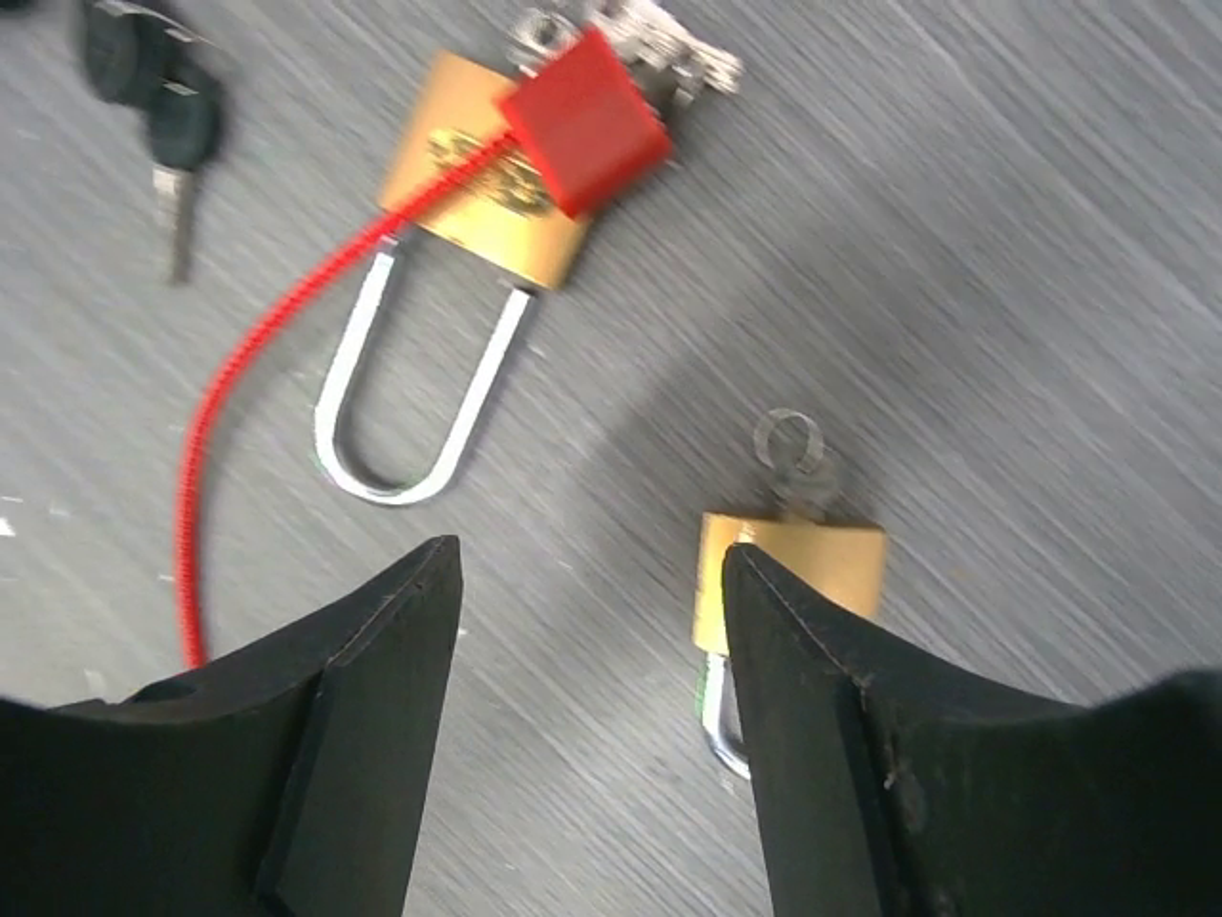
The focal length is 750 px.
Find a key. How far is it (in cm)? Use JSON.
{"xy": [184, 109], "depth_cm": 21.7}
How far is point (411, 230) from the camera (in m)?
0.221
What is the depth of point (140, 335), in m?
0.240
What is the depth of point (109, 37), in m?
0.214
